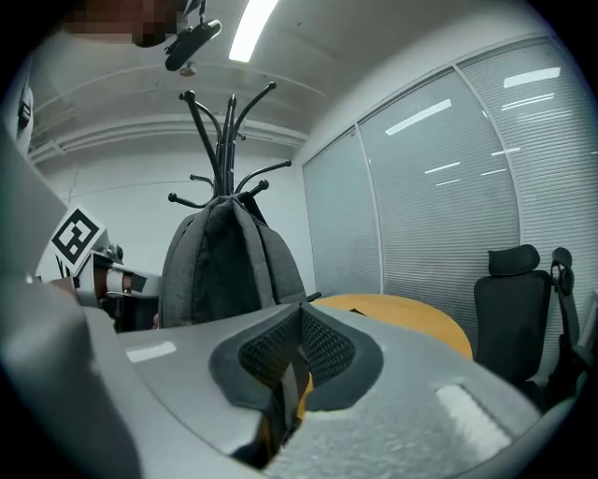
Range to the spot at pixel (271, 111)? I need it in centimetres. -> 178.8cm.
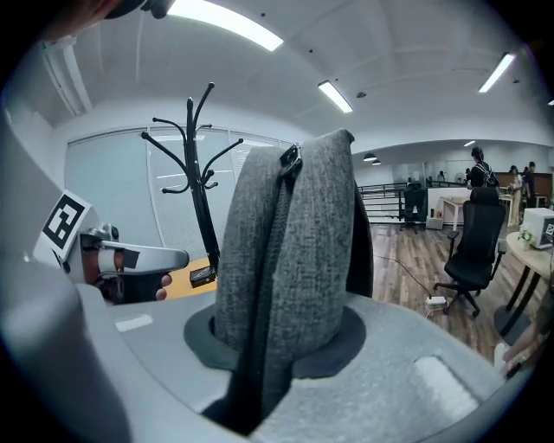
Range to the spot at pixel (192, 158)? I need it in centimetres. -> 39.0cm.
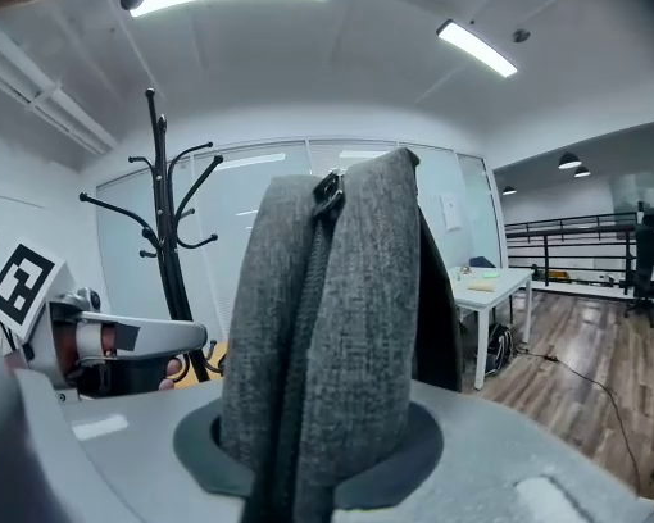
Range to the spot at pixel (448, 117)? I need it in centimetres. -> 220.4cm.
